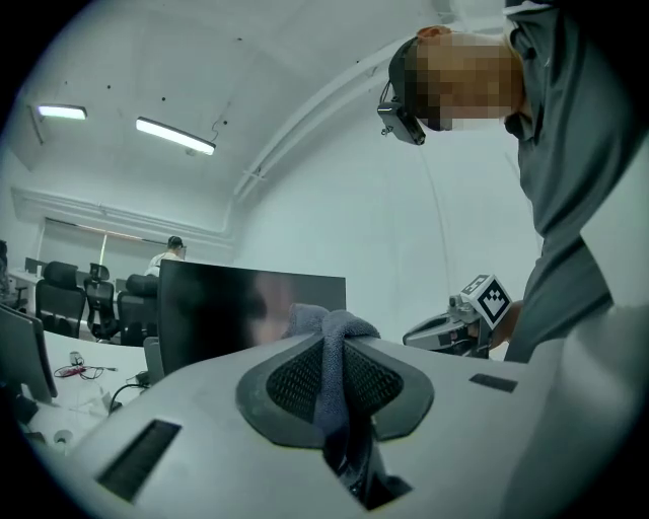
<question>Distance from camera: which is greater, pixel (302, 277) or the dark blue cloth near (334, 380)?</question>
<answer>pixel (302, 277)</answer>
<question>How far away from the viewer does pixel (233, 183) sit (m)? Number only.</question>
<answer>2.86</answer>
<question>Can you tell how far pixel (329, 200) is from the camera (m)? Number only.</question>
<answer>1.44</answer>
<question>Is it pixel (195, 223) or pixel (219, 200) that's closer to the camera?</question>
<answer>pixel (195, 223)</answer>
